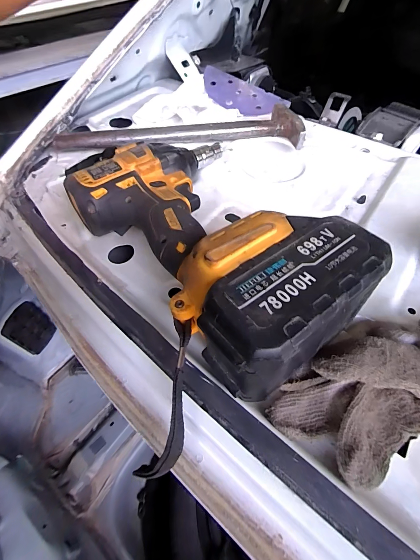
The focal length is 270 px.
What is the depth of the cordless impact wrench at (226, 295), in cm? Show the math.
Edge pixels: (157, 143), (157, 477)
Real size across the line of sight ≈ 25.2 cm
Apparent size = 477 − 143 = 334 px
Depth = focal length × real size ÷ apparent size = 270 × 25.2 ÷ 334 = 20.4 cm
